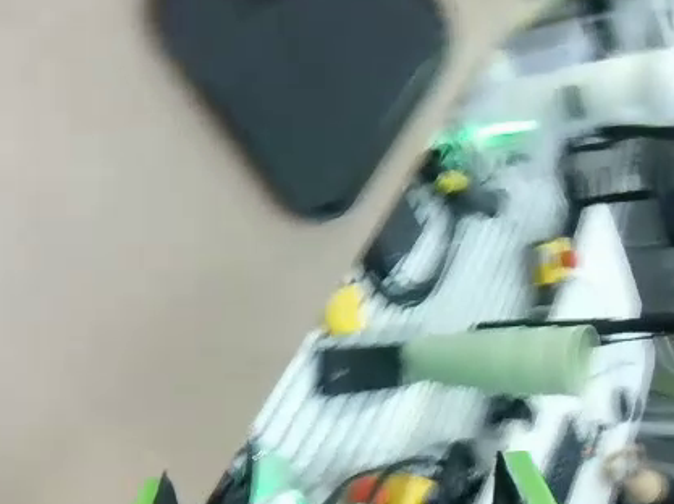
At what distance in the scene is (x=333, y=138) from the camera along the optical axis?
52.2cm

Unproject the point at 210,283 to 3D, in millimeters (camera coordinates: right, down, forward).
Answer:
(-90, 22, 413)

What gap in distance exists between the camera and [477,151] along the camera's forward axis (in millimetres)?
914

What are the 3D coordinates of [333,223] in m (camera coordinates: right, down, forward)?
(-0.003, -0.025, 0.511)

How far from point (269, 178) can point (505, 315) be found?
2.268 feet

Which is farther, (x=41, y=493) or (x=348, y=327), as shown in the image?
(x=348, y=327)

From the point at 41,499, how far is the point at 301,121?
354 mm

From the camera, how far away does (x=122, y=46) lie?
368 mm

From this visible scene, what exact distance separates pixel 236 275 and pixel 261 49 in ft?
0.61

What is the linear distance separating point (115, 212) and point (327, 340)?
1.231 ft

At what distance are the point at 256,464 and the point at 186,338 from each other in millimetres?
258

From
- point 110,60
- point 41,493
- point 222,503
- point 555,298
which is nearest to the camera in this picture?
point 41,493

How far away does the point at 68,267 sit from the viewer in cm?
33.4

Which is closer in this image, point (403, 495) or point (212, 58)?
point (212, 58)

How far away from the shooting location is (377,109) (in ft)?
1.89

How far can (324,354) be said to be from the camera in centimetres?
68.2

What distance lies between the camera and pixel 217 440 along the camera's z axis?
1.318 ft

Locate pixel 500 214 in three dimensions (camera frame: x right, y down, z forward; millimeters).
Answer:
(276, -66, 966)

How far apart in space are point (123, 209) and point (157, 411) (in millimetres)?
136

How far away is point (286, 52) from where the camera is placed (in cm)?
48.3

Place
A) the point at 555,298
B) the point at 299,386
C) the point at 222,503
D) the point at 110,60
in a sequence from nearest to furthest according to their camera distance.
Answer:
the point at 110,60
the point at 222,503
the point at 299,386
the point at 555,298

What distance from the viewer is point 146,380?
366 millimetres

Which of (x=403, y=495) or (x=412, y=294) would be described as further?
(x=412, y=294)
